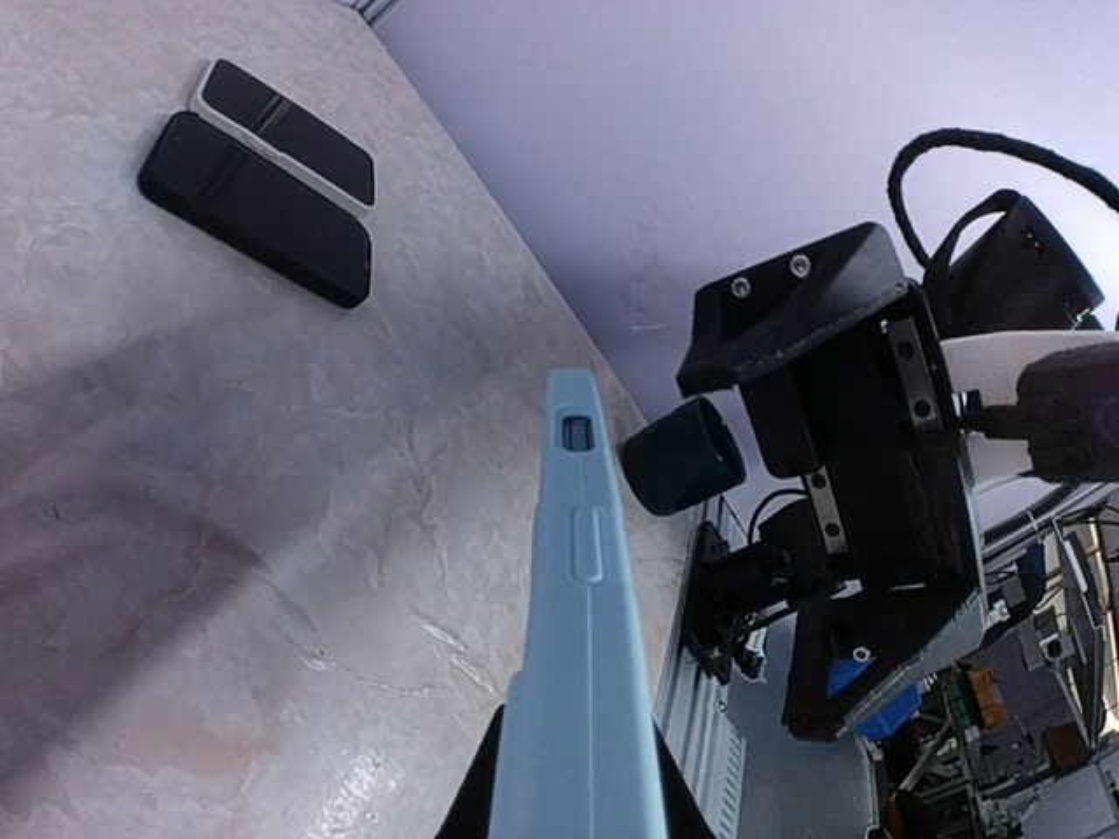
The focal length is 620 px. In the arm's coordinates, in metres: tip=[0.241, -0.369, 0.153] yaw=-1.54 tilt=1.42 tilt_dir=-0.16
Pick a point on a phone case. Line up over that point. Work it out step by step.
Phone case: at (231, 97)
Going straight down, the gripper lands at: (223, 801)
Error right in the image: about -0.174 m
Error up in the image: about 0.332 m
Image right, in the arm's axes = (cos(yaw), sin(yaw)) = (cos(-1.54), sin(-1.54)) = (0.031, -1.000)
Image up, in the arm's axes = (-sin(yaw), cos(yaw)) = (1.000, 0.031)
Move = error right * image right + error up * image up = -0.174 * (0.031, -1.000) + 0.332 * (1.000, 0.031) = (0.327, 0.184) m
Goal = tip + move = (0.241, -0.369) + (0.327, 0.184) = (0.568, -0.185) m
Length of the move = sqrt(0.327^2 + 0.184^2) = 0.375 m
Already lined up (within 0.02 m)? 0.375 >= 0.02, so no
